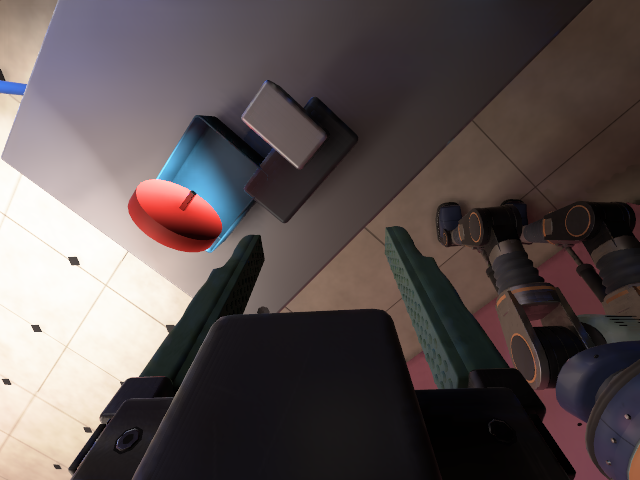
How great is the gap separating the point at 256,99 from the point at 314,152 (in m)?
0.09

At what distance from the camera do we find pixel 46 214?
1476mm

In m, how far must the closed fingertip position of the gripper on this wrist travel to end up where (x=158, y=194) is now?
0.32

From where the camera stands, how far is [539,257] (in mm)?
1309

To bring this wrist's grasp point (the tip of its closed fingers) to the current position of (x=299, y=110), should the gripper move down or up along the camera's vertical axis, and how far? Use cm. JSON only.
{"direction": "up", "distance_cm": 16.0}

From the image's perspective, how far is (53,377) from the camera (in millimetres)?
1914

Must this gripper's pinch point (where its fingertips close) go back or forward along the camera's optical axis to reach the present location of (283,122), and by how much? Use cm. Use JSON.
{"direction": "forward", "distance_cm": 19.2}

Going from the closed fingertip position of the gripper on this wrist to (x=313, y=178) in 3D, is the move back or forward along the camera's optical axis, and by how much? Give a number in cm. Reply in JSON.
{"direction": "forward", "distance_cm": 27.3}

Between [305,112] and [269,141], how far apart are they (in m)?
0.06

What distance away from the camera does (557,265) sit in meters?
1.25

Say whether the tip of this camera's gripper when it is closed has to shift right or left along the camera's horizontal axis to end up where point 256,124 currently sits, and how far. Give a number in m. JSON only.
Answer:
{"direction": "left", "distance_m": 0.082}

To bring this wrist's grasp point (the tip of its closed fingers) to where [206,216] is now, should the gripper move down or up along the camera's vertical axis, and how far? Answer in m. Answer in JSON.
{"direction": "up", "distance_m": 0.037}

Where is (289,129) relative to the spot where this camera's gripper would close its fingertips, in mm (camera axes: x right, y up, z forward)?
(-40, 140, 194)

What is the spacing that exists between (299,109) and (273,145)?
0.05 metres

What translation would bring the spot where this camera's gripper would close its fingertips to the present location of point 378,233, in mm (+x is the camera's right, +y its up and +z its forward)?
(268, 32, 1173)

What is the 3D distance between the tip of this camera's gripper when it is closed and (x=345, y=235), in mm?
367

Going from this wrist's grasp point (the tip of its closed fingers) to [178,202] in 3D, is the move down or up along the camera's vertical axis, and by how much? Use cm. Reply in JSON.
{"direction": "up", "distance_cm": 5.4}

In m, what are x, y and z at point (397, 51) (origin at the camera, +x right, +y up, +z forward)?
(0.113, 0.275, 0.423)

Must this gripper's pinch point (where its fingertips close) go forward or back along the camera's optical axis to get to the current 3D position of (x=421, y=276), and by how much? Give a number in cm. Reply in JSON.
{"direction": "back", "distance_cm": 5.5}

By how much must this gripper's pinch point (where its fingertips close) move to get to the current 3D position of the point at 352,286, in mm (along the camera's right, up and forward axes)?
(161, -231, 1285)
